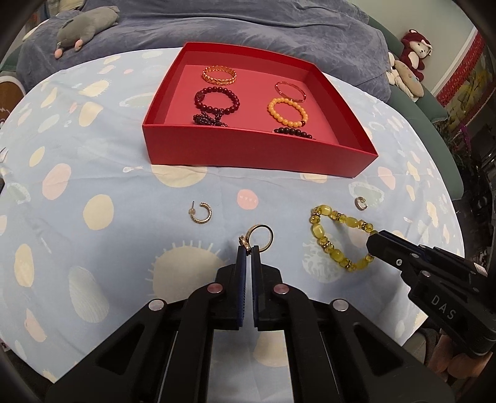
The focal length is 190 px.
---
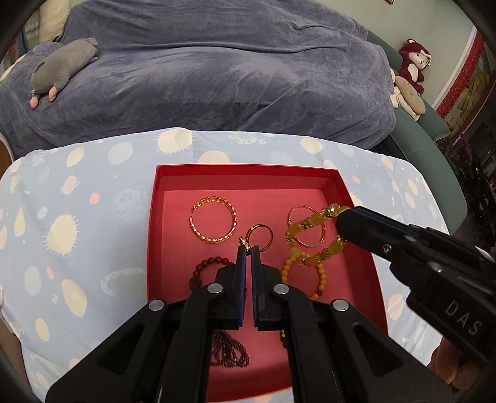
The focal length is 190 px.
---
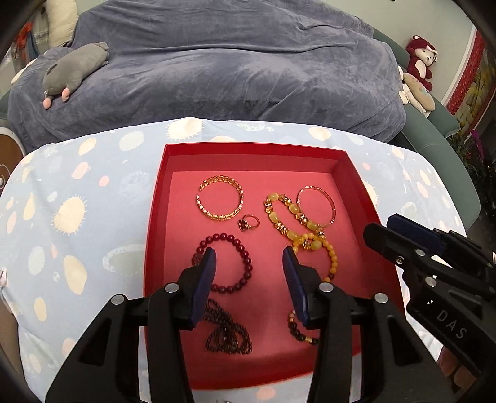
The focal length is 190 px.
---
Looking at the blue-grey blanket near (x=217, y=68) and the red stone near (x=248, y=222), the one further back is the blue-grey blanket.
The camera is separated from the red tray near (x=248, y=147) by 9 inches.
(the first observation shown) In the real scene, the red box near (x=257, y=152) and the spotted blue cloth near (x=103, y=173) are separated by 6 inches, point to point.
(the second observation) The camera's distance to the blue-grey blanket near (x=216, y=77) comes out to 22 inches.
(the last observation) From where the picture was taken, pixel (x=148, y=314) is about 2 inches away.
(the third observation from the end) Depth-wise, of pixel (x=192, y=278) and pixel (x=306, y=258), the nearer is pixel (x=192, y=278).
